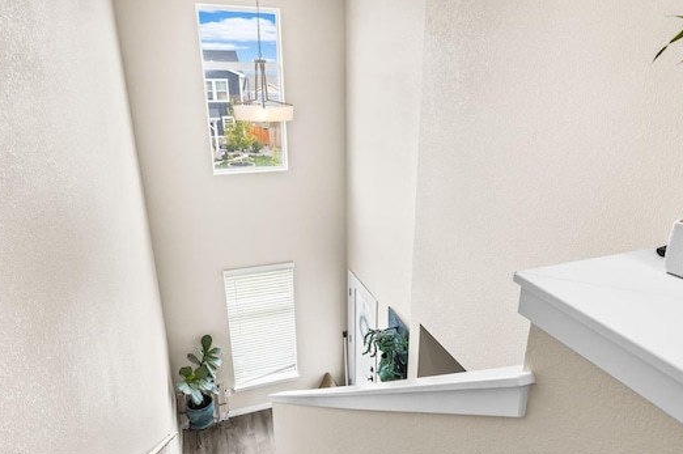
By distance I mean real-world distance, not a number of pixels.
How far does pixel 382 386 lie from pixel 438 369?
2.16 m

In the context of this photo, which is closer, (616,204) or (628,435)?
(628,435)

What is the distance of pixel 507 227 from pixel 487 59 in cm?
86

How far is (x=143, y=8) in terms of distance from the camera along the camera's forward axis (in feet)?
15.8

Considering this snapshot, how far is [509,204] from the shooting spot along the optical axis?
229cm

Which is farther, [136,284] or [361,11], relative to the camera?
[361,11]

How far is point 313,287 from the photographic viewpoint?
6.44 meters

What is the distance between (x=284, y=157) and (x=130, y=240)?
2393 millimetres

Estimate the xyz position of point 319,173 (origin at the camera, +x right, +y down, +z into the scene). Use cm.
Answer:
(-27, -68, 591)

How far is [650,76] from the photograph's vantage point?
1.58 metres

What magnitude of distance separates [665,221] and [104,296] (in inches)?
112

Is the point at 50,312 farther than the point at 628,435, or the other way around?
the point at 50,312

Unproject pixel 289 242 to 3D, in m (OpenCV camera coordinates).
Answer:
(-0.68, 0.21, 6.09)

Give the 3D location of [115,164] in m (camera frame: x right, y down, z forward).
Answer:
(-1.71, -0.47, 3.57)

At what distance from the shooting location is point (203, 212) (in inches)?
222

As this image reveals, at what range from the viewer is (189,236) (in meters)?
5.67

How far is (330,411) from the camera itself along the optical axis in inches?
84.6

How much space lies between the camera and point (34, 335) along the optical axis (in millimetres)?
1636

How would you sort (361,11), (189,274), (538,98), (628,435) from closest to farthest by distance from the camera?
(628,435), (538,98), (361,11), (189,274)

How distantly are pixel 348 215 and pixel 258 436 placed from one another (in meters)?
3.28

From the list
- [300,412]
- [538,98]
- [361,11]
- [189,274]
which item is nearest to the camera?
[538,98]

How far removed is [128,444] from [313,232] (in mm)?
3629

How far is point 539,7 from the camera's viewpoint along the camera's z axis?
2000 millimetres
